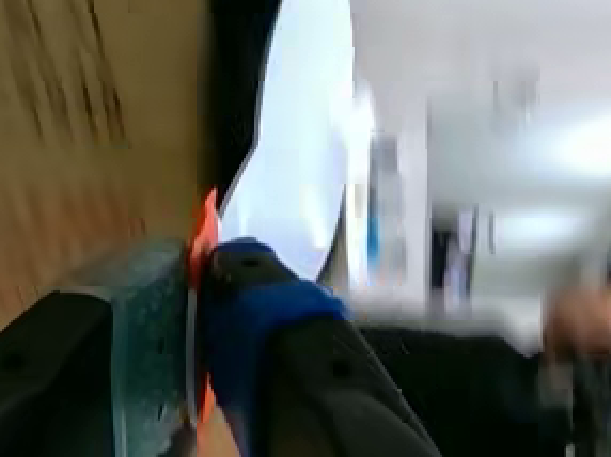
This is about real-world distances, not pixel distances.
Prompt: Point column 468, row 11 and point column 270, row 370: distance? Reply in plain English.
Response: It's about 2.48 m.

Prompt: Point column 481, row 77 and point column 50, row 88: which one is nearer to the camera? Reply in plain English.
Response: Point column 50, row 88 is nearer the lens.

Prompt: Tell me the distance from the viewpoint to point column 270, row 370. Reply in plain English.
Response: Maybe 0.10 m.

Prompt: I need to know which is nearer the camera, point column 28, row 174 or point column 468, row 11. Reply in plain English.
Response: Point column 28, row 174 sits closer.

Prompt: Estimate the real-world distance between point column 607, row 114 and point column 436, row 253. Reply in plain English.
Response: About 0.68 m apart.

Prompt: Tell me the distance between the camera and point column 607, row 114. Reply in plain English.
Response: It's roughly 2.56 m from the lens.

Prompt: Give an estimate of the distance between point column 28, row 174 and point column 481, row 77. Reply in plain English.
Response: I get 2.58 m.

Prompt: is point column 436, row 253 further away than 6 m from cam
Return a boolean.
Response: false

